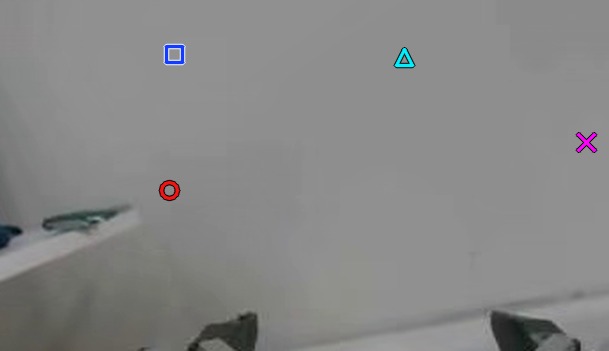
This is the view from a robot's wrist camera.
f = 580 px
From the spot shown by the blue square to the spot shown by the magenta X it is 0.485 m.
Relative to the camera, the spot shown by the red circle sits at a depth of 0.736 m.
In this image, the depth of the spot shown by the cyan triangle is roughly 0.646 m.
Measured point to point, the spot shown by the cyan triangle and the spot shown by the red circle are 0.329 m apart.
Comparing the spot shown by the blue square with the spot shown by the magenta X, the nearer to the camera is the spot shown by the magenta X.
